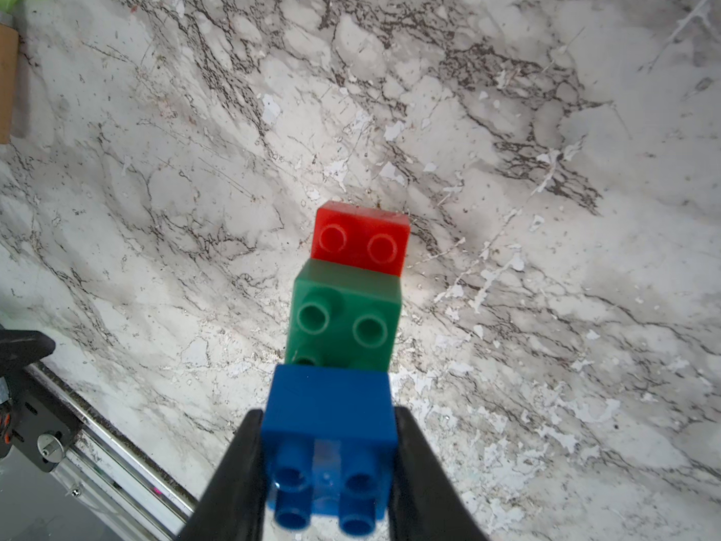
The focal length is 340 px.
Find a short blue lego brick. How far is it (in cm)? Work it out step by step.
Location: (327, 425)
Opposite edges: (263, 445), (393, 456)
Size in the image = √((393 − 263)² + (456 − 445)²) = 130 px
Actual size ≈ 3.0 cm
Depth = focal length × actual size ÷ size in the image = 340 × 3.0 ÷ 130 = 7.8 cm
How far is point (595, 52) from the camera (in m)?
0.185
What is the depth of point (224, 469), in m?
0.073
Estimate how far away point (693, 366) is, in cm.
20.3
